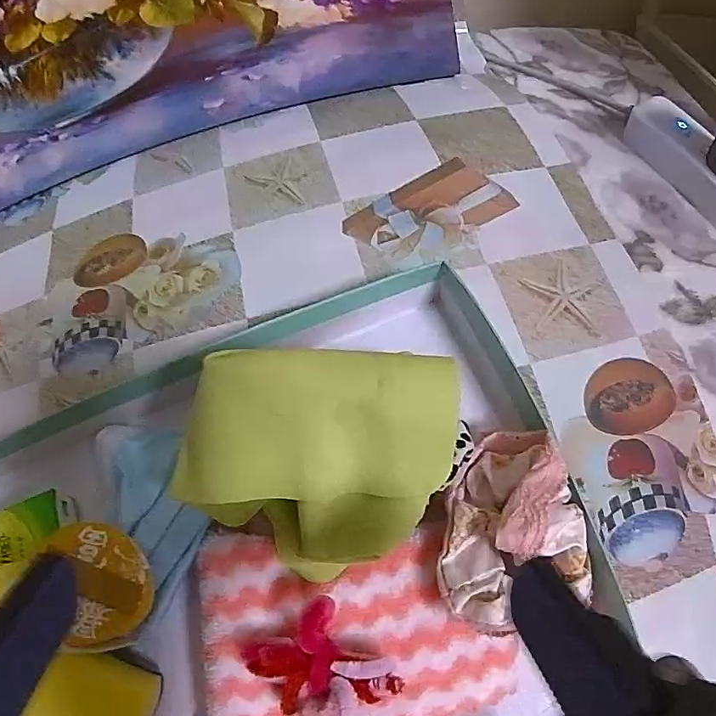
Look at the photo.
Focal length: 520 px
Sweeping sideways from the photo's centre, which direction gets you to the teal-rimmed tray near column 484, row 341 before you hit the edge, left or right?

right

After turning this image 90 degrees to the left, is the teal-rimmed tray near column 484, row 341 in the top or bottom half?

top

